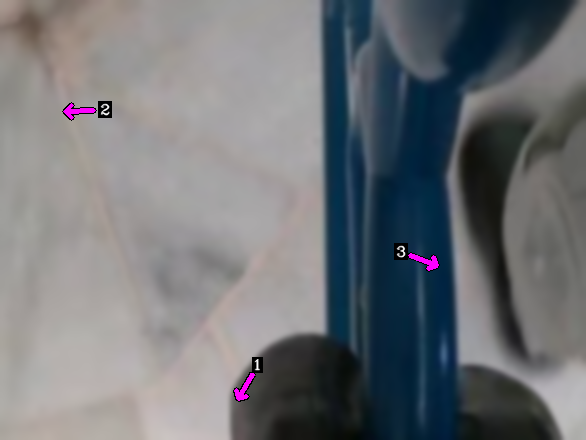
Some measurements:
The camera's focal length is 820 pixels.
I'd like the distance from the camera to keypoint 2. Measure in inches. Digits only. 25.9
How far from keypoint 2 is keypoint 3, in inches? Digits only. 24.5
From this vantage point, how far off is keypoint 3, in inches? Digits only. 2.9
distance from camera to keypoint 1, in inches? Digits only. 3.4
